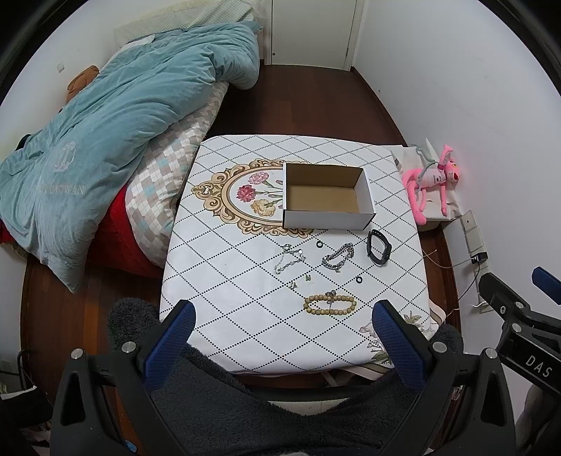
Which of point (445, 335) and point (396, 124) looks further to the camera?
point (396, 124)

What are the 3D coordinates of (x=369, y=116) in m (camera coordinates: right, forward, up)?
(0.673, 1.372, 0.937)

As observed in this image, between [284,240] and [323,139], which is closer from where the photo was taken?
[284,240]

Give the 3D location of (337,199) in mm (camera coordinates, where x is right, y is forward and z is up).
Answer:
(126, 475, 88)

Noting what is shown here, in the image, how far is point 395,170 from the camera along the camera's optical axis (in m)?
0.532

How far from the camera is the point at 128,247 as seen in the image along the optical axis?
0.470 metres

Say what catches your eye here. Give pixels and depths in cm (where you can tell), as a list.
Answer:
- teal duvet (105,133)
- thin silver necklace (289,258)
- heavier silver chain bracelet (338,257)
- cloth-covered tabletop (245,337): 35.1 cm
- black band (379,247)
- dark fleece garment (281,414): 26.9 cm

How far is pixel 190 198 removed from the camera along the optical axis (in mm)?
467

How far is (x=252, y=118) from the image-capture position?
128.1cm

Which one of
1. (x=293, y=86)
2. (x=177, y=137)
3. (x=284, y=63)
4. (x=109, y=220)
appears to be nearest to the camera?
(x=109, y=220)

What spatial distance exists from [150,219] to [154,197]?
0.174 ft

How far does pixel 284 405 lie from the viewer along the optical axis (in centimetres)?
31.2

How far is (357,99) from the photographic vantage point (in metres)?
1.483

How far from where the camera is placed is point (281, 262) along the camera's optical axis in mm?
413

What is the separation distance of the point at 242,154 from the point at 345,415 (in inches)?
24.51

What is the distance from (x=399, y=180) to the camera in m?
0.517

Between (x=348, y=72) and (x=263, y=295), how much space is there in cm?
251.4

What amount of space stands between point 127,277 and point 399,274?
1.073m
